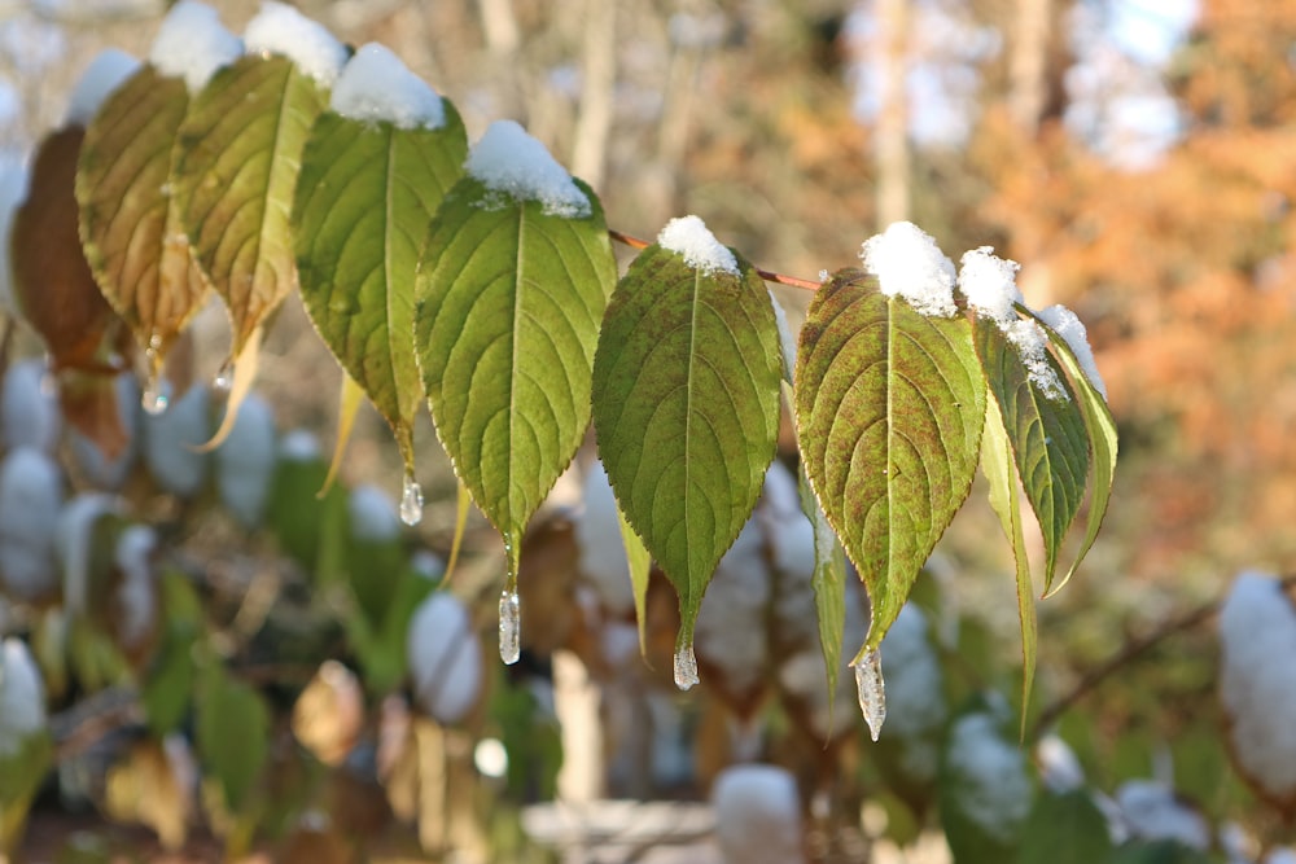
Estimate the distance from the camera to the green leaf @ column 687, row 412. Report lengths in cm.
34.5

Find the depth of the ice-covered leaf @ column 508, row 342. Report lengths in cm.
35.5

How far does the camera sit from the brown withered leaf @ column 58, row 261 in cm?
45.6

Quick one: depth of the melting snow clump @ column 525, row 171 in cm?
37.3

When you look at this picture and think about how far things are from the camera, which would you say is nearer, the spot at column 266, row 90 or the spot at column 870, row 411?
spot at column 870, row 411

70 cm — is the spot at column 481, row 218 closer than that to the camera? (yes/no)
Yes

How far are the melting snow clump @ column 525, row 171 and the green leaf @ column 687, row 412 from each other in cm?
6.2

